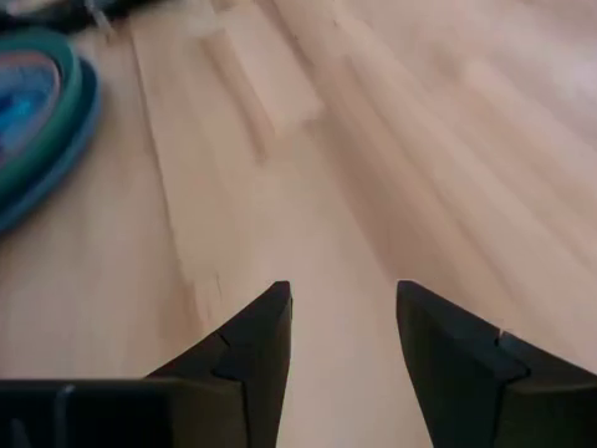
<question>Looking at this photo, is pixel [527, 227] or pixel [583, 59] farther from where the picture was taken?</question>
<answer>pixel [583, 59]</answer>
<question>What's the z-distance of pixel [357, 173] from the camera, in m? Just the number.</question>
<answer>0.261</answer>
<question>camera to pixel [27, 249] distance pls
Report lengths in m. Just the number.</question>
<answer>0.305</answer>
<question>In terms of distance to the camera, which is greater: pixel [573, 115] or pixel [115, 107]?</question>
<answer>pixel [115, 107]</answer>
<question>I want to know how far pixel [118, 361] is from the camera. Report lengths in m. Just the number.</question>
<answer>0.233</answer>
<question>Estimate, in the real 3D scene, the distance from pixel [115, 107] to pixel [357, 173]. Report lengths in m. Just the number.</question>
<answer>0.251</answer>
